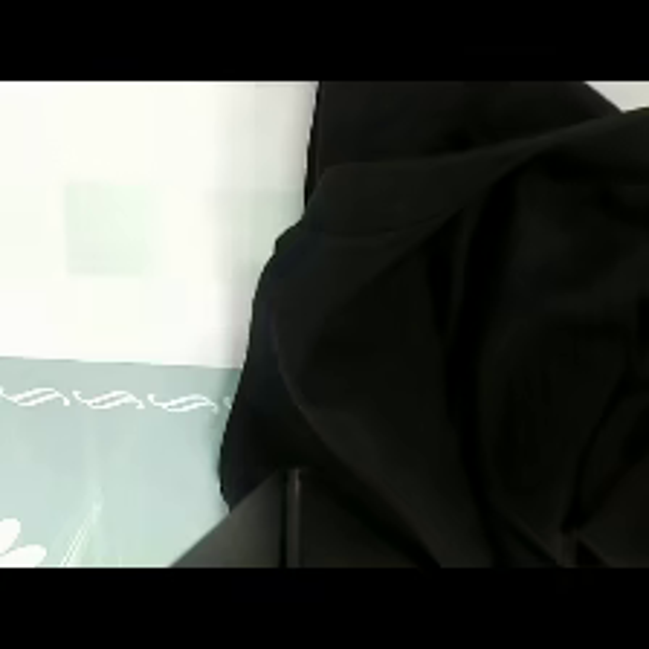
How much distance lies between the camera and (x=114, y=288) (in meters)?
0.31

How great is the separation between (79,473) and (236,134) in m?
0.19

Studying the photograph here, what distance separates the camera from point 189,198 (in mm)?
294

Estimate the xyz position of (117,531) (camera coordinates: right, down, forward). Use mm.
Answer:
(-88, 92, 356)

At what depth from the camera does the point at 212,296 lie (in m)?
0.31

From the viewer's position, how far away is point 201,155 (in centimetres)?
28.7

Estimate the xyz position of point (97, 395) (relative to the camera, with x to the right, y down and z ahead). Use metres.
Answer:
(-0.091, 0.017, 0.328)

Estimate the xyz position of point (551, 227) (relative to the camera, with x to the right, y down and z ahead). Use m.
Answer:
(0.107, -0.053, 0.264)

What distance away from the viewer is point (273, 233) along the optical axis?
300 millimetres

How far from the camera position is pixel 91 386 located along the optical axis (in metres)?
0.33

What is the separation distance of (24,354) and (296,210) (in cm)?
14.8

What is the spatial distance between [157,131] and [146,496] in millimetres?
182

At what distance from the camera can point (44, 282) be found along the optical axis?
0.31 meters

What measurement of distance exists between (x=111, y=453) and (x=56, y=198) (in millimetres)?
128

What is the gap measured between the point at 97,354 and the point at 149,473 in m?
0.07

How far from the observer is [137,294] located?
1.019ft

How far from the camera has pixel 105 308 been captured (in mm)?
314

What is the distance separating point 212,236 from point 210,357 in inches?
2.33
